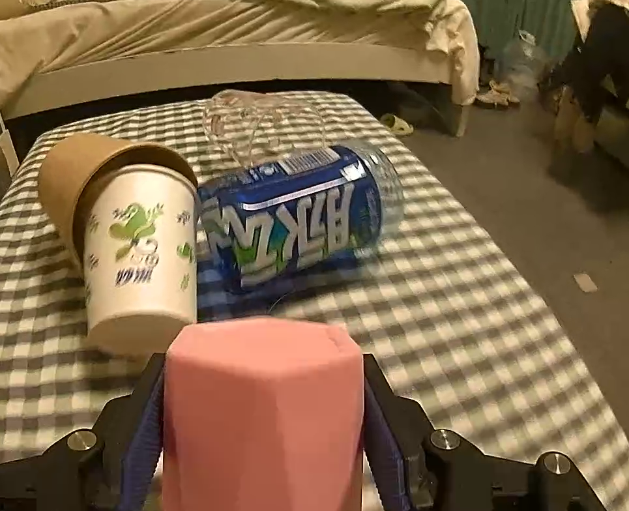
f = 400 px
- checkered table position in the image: (472, 337)
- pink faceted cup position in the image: (263, 473)
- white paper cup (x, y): (138, 253)
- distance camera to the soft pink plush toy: no soft pink plush toy visible
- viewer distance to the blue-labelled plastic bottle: 204 millimetres
